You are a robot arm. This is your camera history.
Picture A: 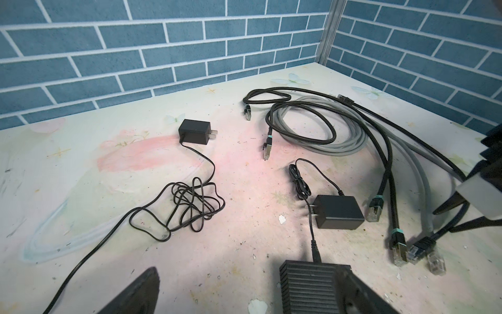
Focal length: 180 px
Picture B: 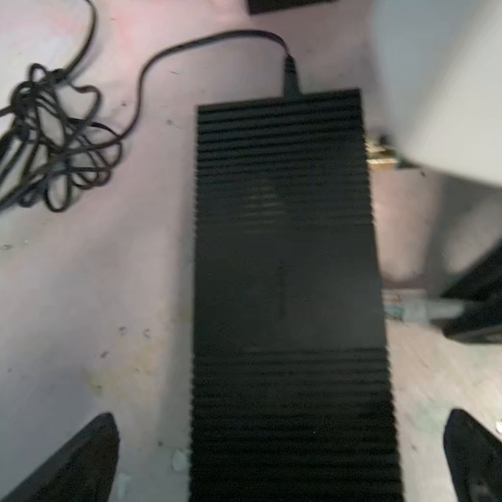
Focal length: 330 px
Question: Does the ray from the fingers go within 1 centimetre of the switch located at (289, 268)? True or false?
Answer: False.

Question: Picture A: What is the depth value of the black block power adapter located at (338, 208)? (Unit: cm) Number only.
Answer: 22.0

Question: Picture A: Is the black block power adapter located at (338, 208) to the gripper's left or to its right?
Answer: right

